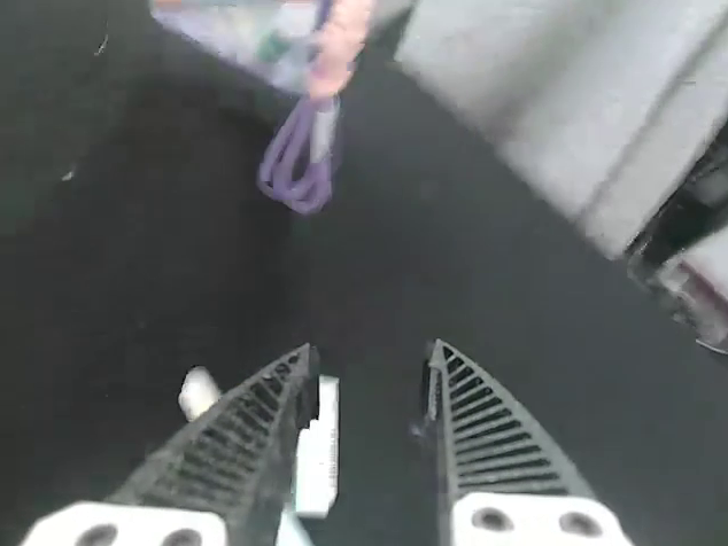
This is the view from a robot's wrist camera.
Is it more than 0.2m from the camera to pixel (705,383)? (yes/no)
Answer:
Yes
